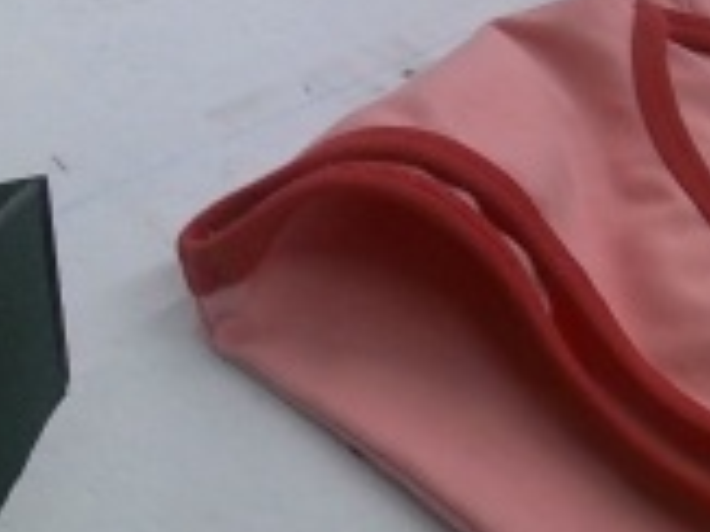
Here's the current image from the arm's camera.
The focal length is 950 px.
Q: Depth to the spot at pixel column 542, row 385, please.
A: From the viewpoint of this photo, the spot at pixel column 542, row 385 is 17.7 cm away.
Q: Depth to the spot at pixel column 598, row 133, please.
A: From the viewpoint of this photo, the spot at pixel column 598, row 133 is 22.5 cm away.
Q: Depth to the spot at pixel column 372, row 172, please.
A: From the viewpoint of this photo, the spot at pixel column 372, row 172 is 16.9 cm away.
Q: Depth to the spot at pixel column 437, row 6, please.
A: From the viewpoint of this photo, the spot at pixel column 437, row 6 is 27.5 cm away.
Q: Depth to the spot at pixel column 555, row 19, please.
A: From the viewpoint of this photo, the spot at pixel column 555, row 19 is 23.9 cm away.
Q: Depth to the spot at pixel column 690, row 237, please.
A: From the viewpoint of this photo, the spot at pixel column 690, row 237 is 20.8 cm away.
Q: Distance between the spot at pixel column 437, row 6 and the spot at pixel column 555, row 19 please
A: A straight line from the spot at pixel column 437, row 6 to the spot at pixel column 555, row 19 would be 4.7 cm long.
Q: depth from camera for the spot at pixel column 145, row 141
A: The estimated depth of the spot at pixel column 145, row 141 from the camera is 21.0 cm.
